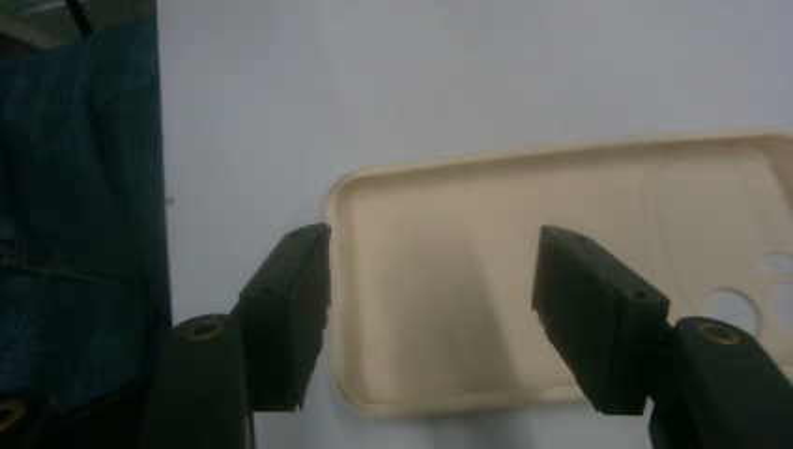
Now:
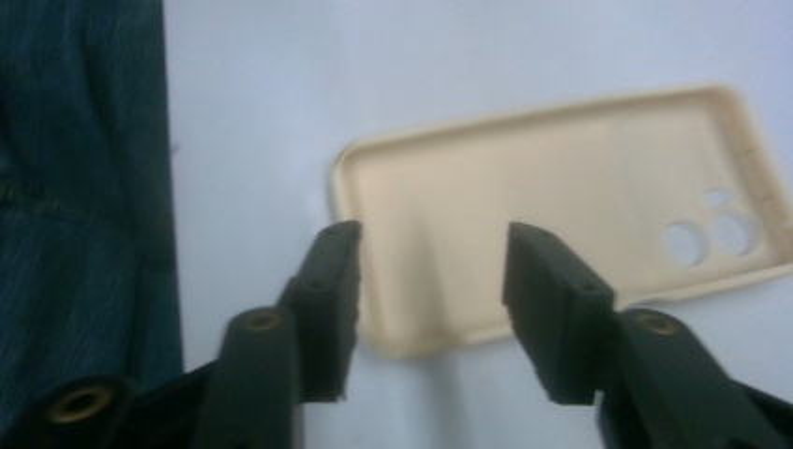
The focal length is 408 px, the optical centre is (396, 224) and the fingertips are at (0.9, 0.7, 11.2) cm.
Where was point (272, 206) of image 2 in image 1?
[264, 249]
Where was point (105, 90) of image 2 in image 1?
[113, 149]
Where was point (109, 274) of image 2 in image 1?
[117, 334]
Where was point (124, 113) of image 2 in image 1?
[131, 170]
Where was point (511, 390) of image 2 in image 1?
out of view
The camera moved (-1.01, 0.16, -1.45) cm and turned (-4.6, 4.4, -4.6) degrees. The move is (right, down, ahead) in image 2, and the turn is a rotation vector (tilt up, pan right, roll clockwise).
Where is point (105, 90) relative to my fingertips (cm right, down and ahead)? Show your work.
Same point in image 1: (113, 149)
Lens distortion: small
Without the rotation = (113, 149) rotated by (4.6, -4.4, 4.6) degrees = (66, 83)
Parallax in x = 66 − 105 = -39 px
Pixels from centre = 66 − 396 = -330 px
Depth = (focal length × move right − pixels from centre × move ahead) / parallax = (408 × (-1.01) − (-330) × (-1.45)) / (-39) = (-412.08 − 478.5) / (-39) = -890.58 / (-39) = 22.8 cm
Right of the camera = (x − centre x) × depth / focal length = (105 − 396) × 22.8 / 408 = -16.3 cm
Down from the camera = (y − centre y) × depth / focal length = (90 − 224) × 22.8 / 408 = -7.5 cm
From the fingertips = (right, down, depth) − fingertips = (-16.3, -7.5, 22.8) − (0.9, 0.7, 11.2) = (-17.2, -8.2, 11.6) cm
If I closed now, would that point be between the fingertips? no
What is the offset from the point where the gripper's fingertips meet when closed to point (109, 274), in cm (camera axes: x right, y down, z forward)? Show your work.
Same point in image 1: (117, 334)
Lens distortion: small
Without the rotation = (117, 334) rotated by (4.6, -4.4, 4.6) degrees = (66, 280)
Parallax in x = 66 − 109 = -43 px
Pixels from centre = 66 − 396 = -330 px
Depth = (focal length × move right − pixels from centre × move ahead) / parallax = (408 × (-1.01) − (-330) × (-1.45)) / (-43) = (-412.08 − 478.5) / (-43) = -890.58 / (-43) = 20.7 cm
Right of the camera ≈ -14.7 cm
Down from the camera ≈ 2.6 cm
From the fingertips = (right, down, depth) − fingertips = (-14.7, 2.6, 20.7) − (0.9, 0.7, 11.2) = (-15.6, 1.9, 9.5) cm
If I closed now, would that point be between the fingertips? no
